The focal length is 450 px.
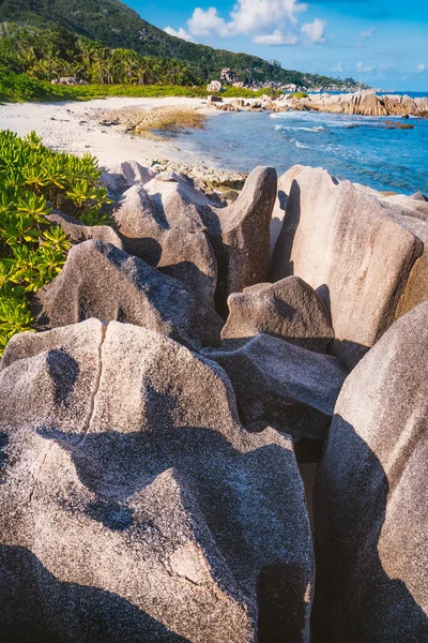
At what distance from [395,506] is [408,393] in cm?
62

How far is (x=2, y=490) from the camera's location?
6.61 feet

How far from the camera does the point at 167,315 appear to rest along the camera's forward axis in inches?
151

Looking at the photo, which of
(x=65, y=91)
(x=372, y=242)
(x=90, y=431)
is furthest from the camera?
(x=65, y=91)

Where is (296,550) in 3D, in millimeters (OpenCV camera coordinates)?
(388, 1068, 2086)

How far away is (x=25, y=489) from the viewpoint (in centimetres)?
202

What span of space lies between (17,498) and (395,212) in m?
4.03

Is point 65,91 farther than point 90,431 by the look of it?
Yes

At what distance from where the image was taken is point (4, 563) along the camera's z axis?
6.45ft

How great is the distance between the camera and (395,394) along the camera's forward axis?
263cm

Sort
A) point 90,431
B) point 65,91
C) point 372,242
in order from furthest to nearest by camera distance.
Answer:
point 65,91 > point 372,242 > point 90,431

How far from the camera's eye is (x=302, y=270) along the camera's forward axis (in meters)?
5.42

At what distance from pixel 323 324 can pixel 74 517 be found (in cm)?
334

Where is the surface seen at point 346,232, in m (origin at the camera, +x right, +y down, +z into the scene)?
(1.33, -0.90, 4.50)

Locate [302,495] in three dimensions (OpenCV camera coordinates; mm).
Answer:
(453, 892, 2289)

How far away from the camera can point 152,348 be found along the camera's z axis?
2.62 meters

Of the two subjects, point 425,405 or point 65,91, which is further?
point 65,91

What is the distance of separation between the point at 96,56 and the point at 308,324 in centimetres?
7050

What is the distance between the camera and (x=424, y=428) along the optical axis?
250cm

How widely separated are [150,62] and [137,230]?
247 feet

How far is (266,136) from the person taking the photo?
35781mm

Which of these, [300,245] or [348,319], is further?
[300,245]

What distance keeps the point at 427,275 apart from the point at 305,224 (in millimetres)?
1963
